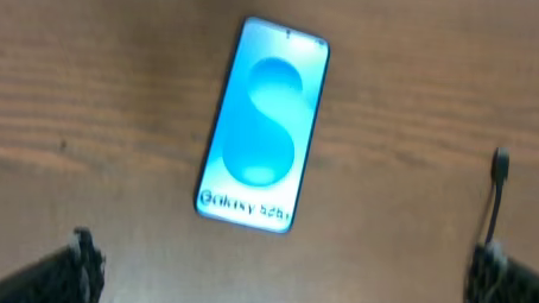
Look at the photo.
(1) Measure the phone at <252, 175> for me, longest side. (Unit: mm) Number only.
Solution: 157
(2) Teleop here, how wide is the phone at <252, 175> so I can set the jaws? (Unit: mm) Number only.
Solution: 74
